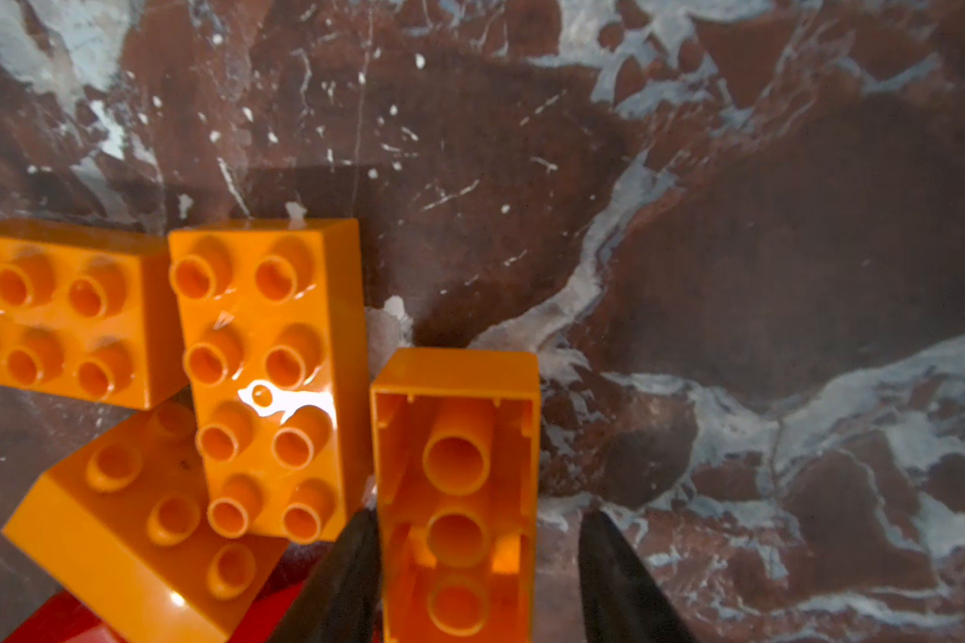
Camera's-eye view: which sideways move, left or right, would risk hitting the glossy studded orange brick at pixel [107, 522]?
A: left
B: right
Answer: A
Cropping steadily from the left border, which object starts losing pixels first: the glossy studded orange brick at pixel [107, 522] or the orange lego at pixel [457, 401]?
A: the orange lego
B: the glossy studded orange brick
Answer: B
